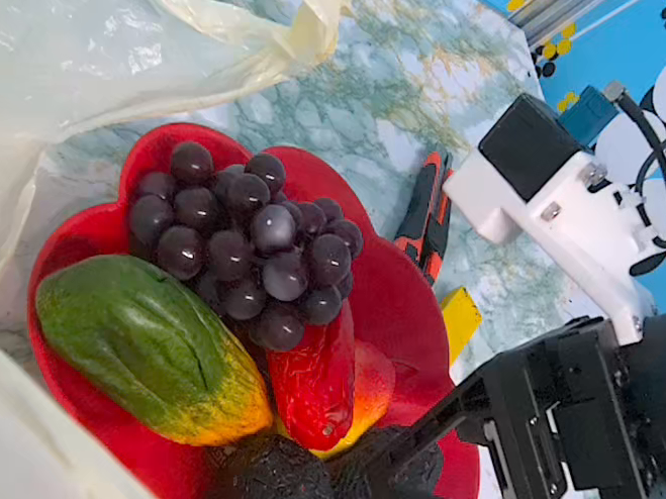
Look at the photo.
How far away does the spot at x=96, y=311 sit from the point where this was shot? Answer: About 22.6 cm.
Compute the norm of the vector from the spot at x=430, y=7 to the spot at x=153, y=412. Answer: About 51.7 cm.
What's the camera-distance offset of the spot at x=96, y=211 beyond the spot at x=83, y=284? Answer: The spot at x=96, y=211 is 3.8 cm farther back.
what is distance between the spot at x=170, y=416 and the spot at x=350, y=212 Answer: Approximately 16.6 cm.
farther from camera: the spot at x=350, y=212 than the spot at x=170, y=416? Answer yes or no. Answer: yes
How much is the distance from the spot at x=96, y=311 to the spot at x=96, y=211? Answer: ~5.1 cm
